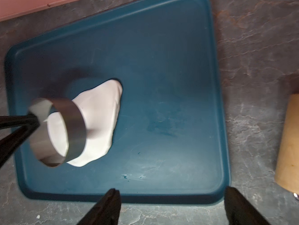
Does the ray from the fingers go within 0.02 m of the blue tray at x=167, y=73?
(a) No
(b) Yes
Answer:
(a)
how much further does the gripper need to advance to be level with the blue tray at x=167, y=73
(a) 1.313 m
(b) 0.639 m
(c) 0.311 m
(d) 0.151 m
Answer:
(d)
